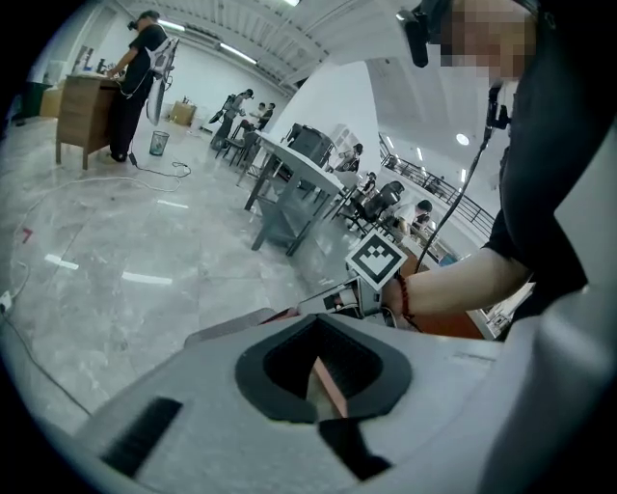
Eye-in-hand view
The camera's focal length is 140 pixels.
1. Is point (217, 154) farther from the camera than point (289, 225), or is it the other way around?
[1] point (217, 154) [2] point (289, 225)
1
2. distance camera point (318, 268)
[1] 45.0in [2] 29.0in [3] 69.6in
1
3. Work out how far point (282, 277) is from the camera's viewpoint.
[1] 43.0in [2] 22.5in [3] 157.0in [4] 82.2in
1
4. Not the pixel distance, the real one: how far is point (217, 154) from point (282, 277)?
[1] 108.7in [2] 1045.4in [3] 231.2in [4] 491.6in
1
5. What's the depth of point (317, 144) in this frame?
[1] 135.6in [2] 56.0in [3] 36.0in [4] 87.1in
4
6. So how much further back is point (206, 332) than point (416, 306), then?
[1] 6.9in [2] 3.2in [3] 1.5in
1
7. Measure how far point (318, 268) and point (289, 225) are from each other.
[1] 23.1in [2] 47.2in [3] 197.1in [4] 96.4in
1
